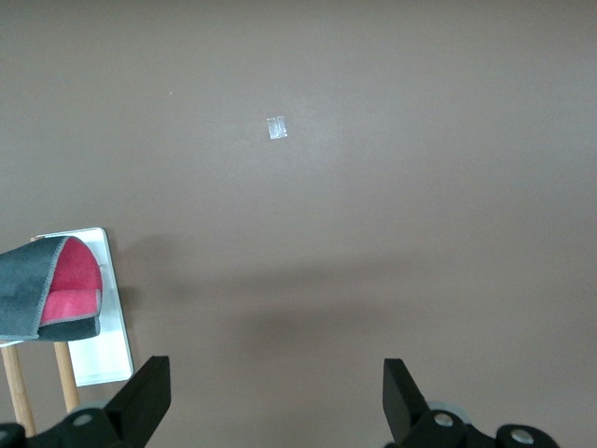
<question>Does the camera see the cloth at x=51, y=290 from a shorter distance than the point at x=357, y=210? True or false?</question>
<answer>true</answer>
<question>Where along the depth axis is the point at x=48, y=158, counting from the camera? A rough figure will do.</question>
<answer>0.54m</answer>
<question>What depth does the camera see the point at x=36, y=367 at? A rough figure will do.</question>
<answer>0.57m</answer>
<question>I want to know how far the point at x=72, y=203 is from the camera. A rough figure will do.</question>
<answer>0.54m</answer>
